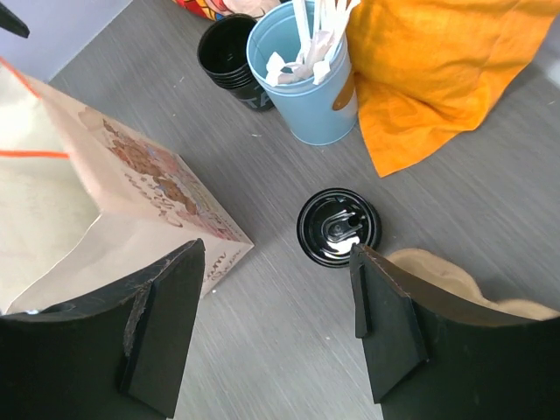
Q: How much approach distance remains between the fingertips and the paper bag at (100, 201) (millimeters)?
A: I'd say 79 mm.
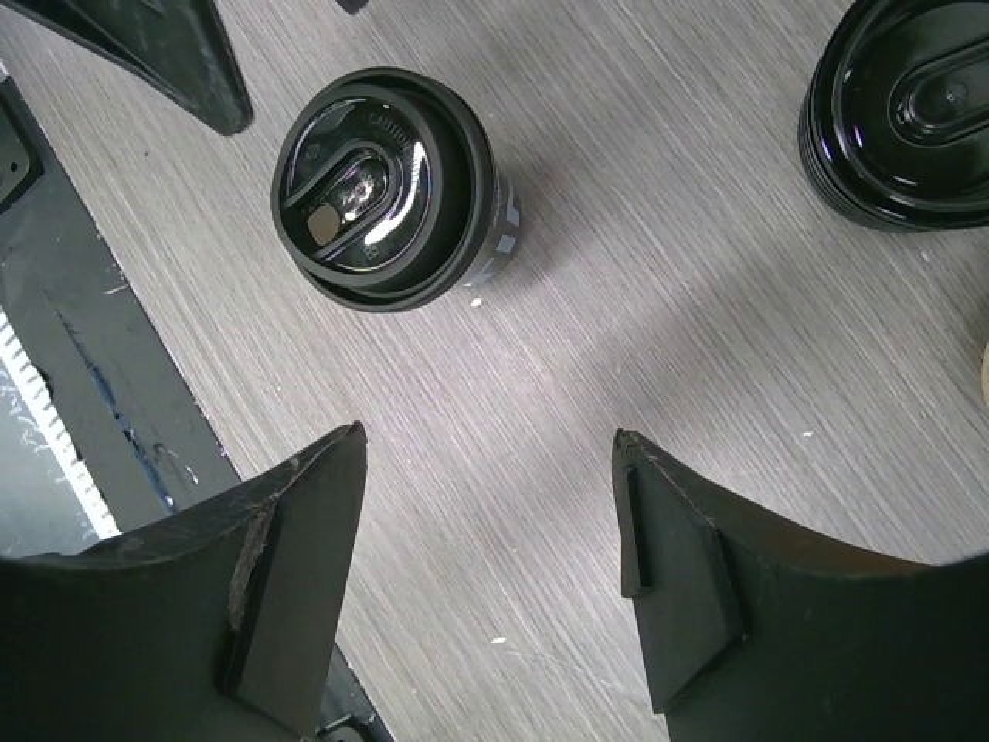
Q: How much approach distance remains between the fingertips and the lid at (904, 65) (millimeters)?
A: I'd say 127 mm.
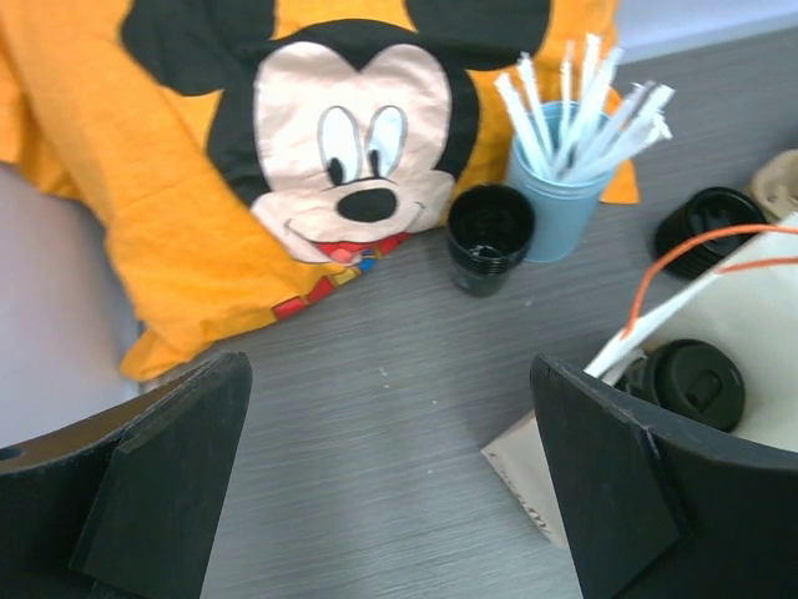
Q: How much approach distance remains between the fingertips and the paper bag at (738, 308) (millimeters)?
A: I'd say 151 mm.
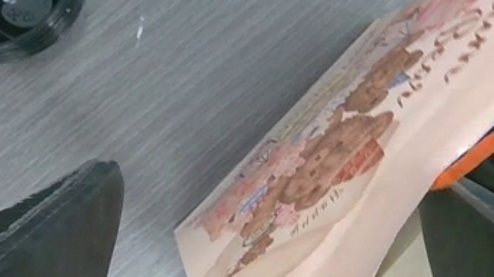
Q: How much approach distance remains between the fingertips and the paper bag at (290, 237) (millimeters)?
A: I'd say 10 mm.
